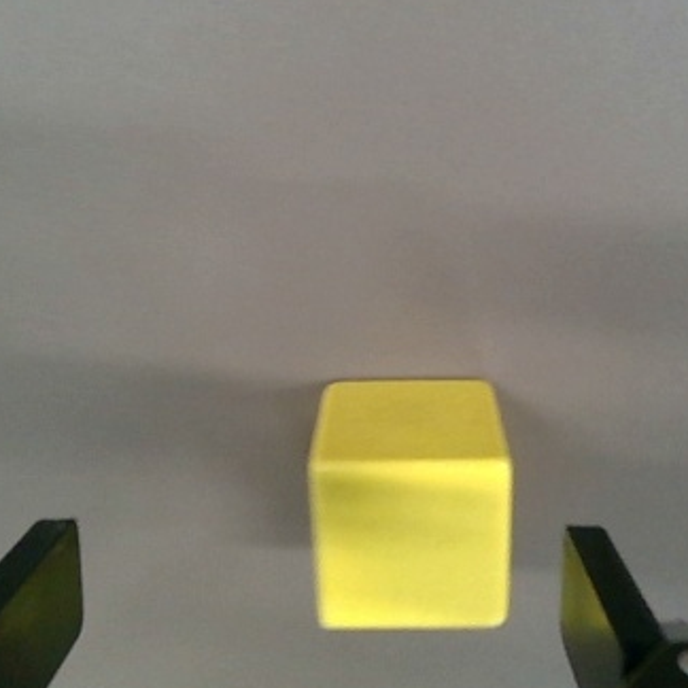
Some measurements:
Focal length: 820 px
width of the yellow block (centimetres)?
5.1 centimetres
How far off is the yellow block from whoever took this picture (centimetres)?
21.1 centimetres
